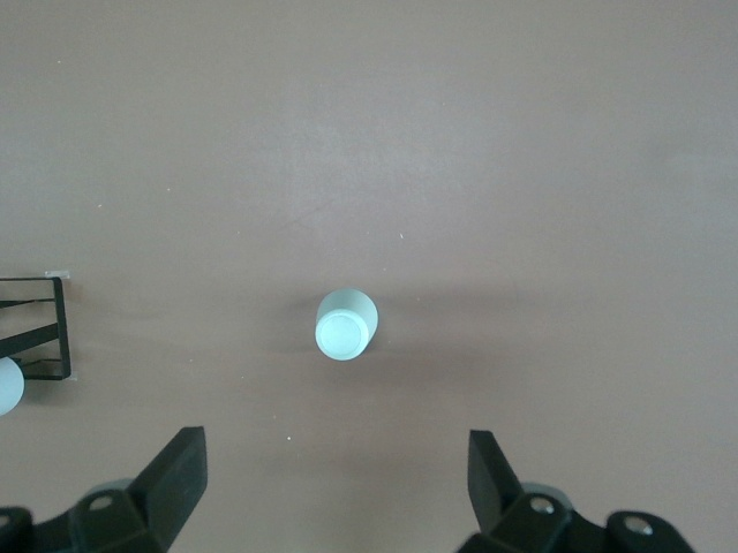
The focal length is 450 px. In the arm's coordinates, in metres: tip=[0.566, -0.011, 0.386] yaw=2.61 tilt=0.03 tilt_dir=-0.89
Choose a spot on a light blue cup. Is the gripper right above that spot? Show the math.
Light blue cup: pixel (347, 319)
Where the gripper would land: (369, 293)
Gap right in the image ≈ -0.021 m
Gap up in the image ≈ -0.016 m
Image right, in the arm's axes = (cos(yaw), sin(yaw)) = (cos(2.61), sin(2.61)) = (-0.862, 0.507)
Image up, in the arm's axes = (-sin(yaw), cos(yaw)) = (-0.507, -0.862)
Move = gap right · image right + gap up · image up = -0.021 · (-0.862, 0.507) + (-0.016) · (-0.507, -0.862) = (0.026, 0.003) m
Goal = tip + move = (0.566, -0.011) + (0.026, 0.003) = (0.592, -0.008) m
Distance to move = √(0.026² + 0.003²) = 0.026 m
Lined up (within 0.02 m)? 0.026 ≥ 0.02, so no
